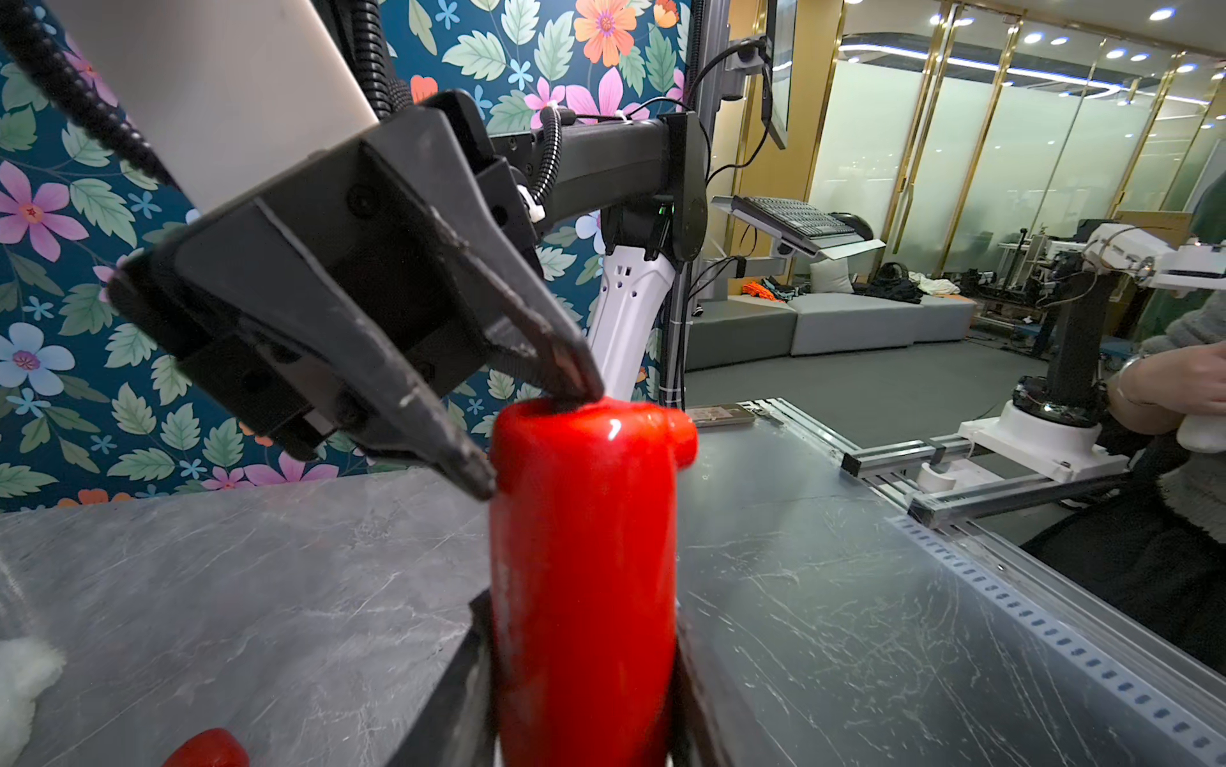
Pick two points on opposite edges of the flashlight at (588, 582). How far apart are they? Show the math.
Real size ≈ 3.1 cm
Opposite edges: (492, 581), (675, 584)
Size in the image = √((675 − 492)² + (584 − 581)²) = 183 px
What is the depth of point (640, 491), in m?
0.07
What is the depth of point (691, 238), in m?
0.41
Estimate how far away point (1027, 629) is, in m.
0.45
